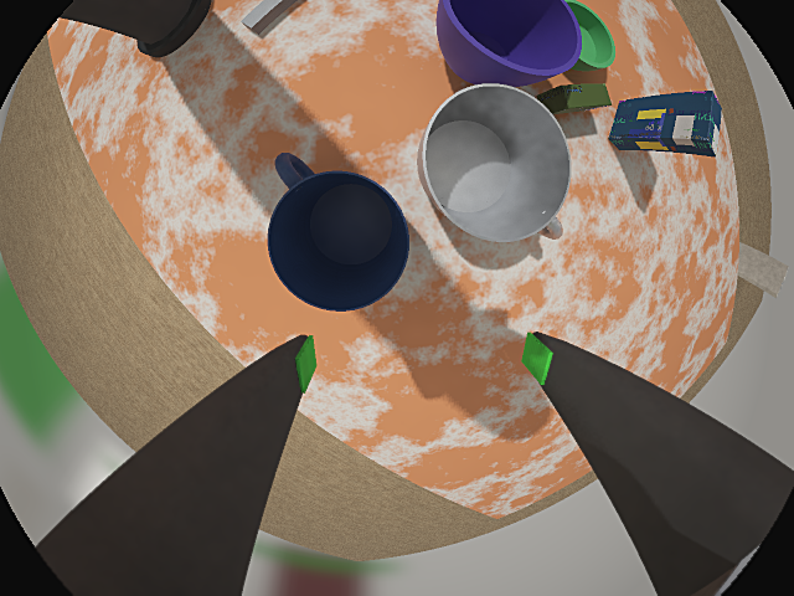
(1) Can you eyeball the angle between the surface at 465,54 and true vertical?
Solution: 4 deg
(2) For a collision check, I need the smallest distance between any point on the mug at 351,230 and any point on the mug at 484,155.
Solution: 1.8 centimetres
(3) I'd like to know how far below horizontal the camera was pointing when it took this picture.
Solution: 65 deg
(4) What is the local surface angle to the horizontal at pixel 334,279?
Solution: 83 deg
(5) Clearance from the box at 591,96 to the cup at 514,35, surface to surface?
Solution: 1.7 centimetres
